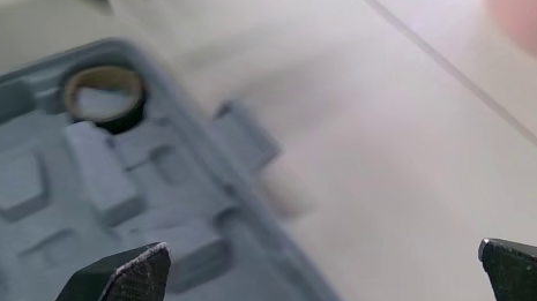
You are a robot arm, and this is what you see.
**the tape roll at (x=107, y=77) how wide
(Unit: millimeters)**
That'd be about 40 millimeters.

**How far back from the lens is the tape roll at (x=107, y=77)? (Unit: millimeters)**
About 244 millimeters.

